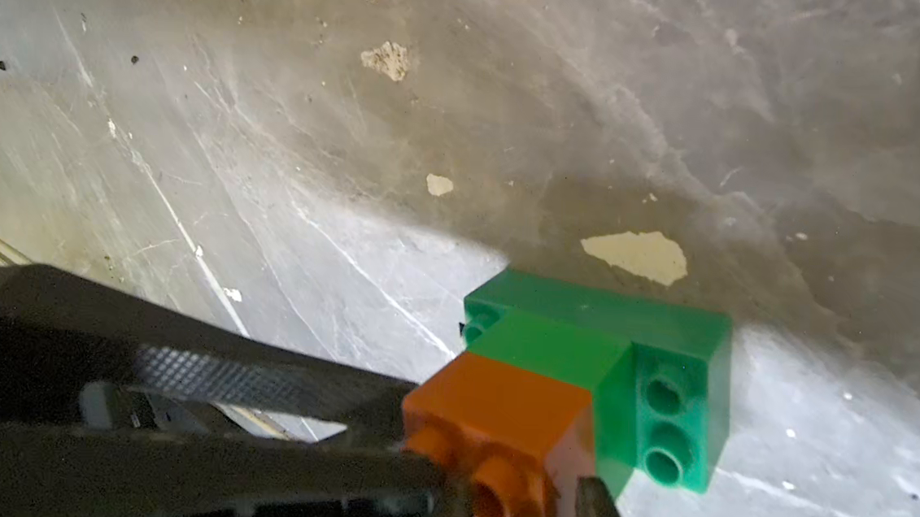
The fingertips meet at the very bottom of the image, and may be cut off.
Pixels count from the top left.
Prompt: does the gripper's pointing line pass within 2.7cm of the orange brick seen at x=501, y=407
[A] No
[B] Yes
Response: [B]

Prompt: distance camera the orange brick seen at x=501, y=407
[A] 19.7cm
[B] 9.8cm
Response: [B]

